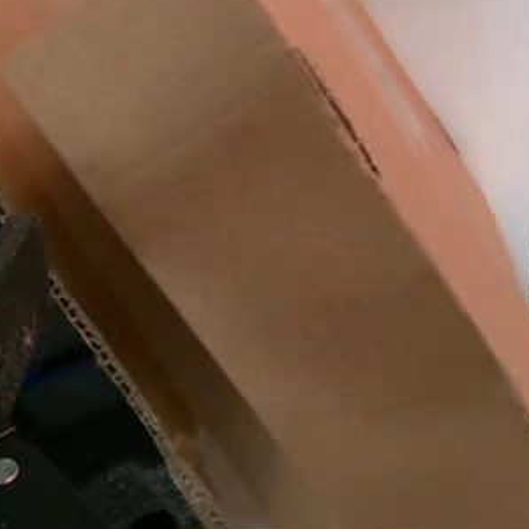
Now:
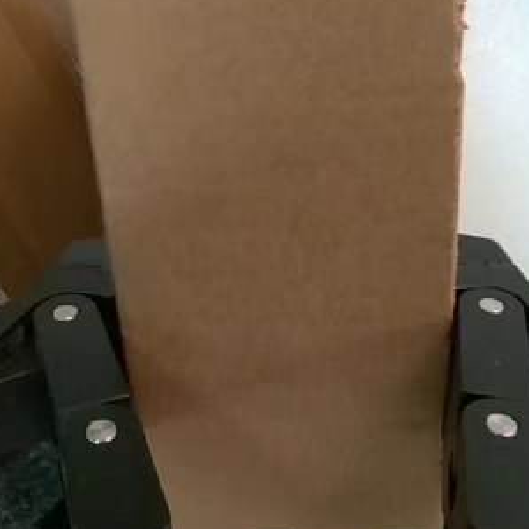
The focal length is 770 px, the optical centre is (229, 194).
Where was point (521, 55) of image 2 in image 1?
out of view
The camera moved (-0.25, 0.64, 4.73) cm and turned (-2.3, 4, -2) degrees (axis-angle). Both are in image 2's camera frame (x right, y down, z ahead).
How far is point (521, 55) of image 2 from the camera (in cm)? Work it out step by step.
Same point in image 1: out of view, so can't triangulate
Estimated depth ≈ 35.6 cm
